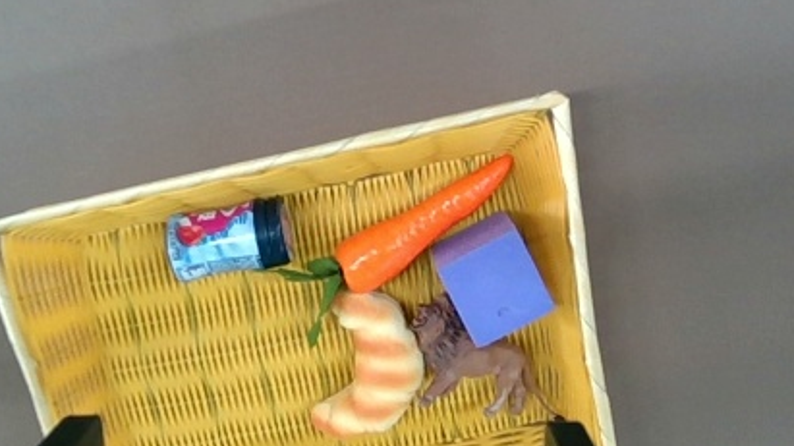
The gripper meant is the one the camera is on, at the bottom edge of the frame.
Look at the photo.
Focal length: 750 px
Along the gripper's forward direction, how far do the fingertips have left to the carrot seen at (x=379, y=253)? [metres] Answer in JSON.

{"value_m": 0.345}

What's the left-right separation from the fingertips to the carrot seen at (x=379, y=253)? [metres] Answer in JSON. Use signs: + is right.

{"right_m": 0.013}

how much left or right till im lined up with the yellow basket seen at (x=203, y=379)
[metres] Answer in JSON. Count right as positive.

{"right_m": -0.120}

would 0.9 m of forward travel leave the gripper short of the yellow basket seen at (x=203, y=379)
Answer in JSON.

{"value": false}

